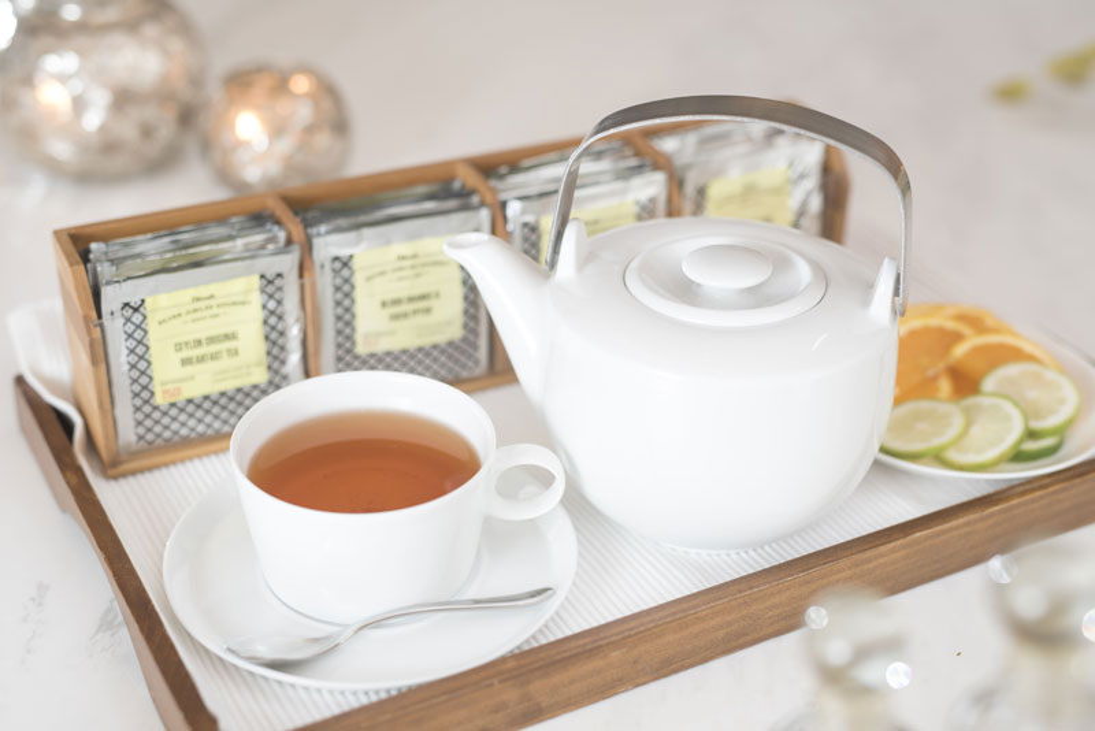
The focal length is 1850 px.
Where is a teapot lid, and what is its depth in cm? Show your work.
Pixel: (724, 281)
Edges: (624, 275), (826, 285)
Size in pixels = √((826 − 624)² + (285 − 275)²) = 202 px
Physical size ≈ 8.1 cm
Depth = focal length × physical size / size in pixels = 1850 × 8.1 / 202 = 74.2 cm
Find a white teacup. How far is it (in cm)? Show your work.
Pixel: (385, 538)
Edges: (248, 527), (560, 467)
Size in pixels = √((560 − 248)² + (527 − 467)²) = 318 px
Physical size ≈ 12.4 cm
Depth = focal length × physical size / size in pixels = 1850 × 12.4 / 318 = 72.1 cm
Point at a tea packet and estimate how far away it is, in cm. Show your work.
Pixel: (196, 329)
Edges: (119, 452), (262, 219)
Size in pixels = √((262 − 119)² + (452 − 219)²) = 273 px
Physical size ≈ 12.3 cm
Depth = focal length × physical size / size in pixels = 1850 × 12.3 / 273 = 83.4 cm
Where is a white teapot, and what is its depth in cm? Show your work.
Pixel: (704, 351)
Edges: (461, 236), (880, 437)
Size in pixels = √((880 − 461)² + (437 − 236)²) = 465 px
Physical size ≈ 18.4 cm
Depth = focal length × physical size / size in pixels = 1850 × 18.4 / 465 = 73.2 cm
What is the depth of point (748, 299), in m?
0.737
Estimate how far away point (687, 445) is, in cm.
72.1
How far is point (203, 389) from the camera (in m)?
0.844
